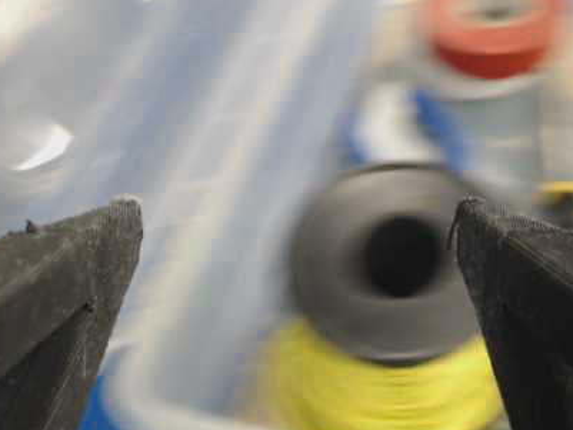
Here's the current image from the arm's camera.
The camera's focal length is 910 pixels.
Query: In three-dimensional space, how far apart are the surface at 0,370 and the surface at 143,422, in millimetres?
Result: 188 mm.
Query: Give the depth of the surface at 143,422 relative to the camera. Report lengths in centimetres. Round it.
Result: 29 cm.
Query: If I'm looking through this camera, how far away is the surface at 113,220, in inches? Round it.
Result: 6 in.
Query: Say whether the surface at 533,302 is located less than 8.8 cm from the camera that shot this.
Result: No.
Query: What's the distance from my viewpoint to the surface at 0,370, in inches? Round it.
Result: 4 in.
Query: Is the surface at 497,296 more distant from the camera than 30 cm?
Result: No.
